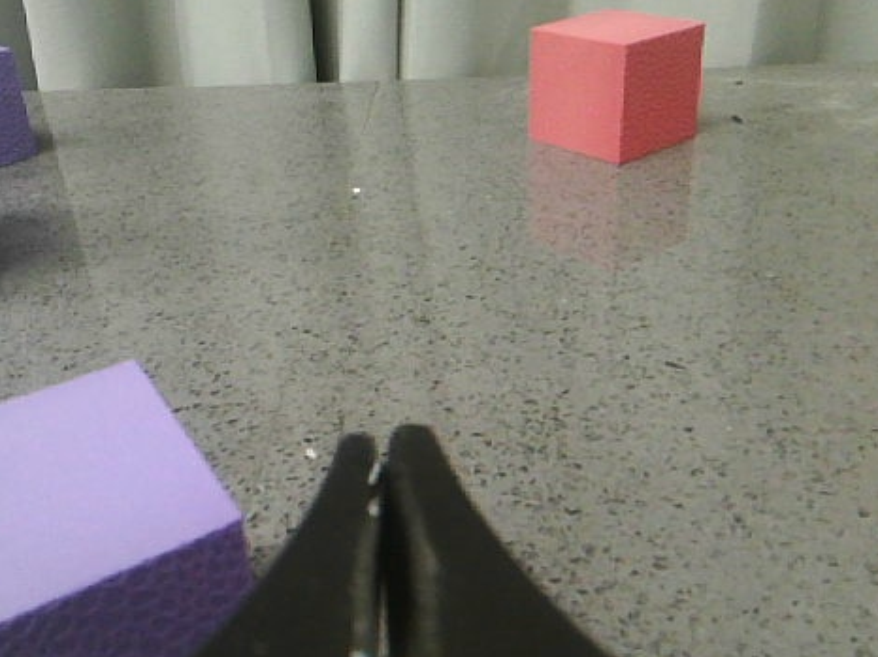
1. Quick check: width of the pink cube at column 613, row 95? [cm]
It's about 8.4 cm across.
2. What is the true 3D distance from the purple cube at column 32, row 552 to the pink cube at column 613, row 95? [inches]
roughly 14.2 in
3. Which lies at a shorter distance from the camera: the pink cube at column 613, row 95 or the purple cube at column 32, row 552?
Looks like the purple cube.
